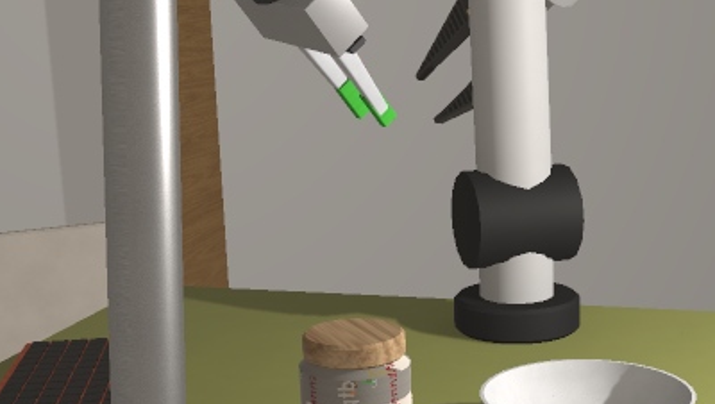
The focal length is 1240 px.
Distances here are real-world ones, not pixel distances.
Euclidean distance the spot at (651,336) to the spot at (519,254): 15.5 cm.
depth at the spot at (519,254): 121.8 cm.
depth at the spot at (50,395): 106.7 cm.
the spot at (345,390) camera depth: 73.0 cm.
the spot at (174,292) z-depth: 67.2 cm.
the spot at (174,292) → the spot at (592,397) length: 44.5 cm.
